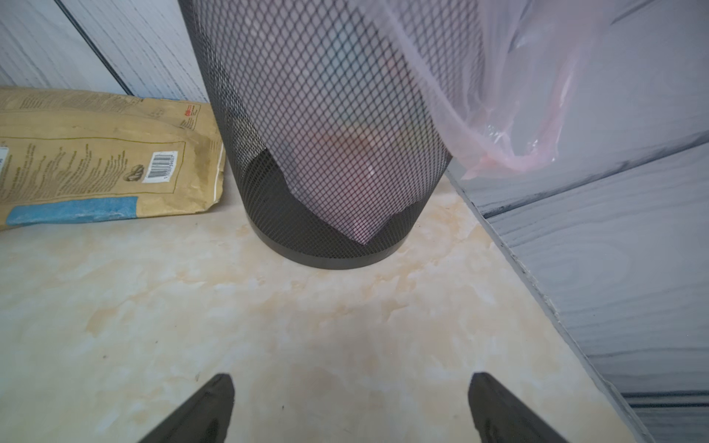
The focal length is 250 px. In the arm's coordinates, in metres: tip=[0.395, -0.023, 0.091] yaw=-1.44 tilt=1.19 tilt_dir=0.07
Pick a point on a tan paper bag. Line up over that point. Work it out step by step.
Tan paper bag: pixel (96, 154)
Going straight down, the gripper lands at: (334, 407)
Offset right in the image ≈ -0.228 m
Offset up in the image ≈ 0.170 m
Image right, in the arm's axes = (cos(yaw), sin(yaw)) = (cos(-1.44), sin(-1.44)) = (0.130, -0.991)
Image up, in the arm's axes = (-sin(yaw), cos(yaw)) = (0.991, 0.130)
Move = offset right × image right + offset up × image up = -0.228 × (0.130, -0.991) + 0.170 × (0.991, 0.130) = (0.139, 0.248) m
New position = tip + move = (0.395, -0.023) + (0.139, 0.248) = (0.534, 0.225) m
Length of the move = √(0.139² + 0.248²) = 0.284 m
Lined up before moving (within 0.02 m)? 0.284 ≥ 0.02, so no
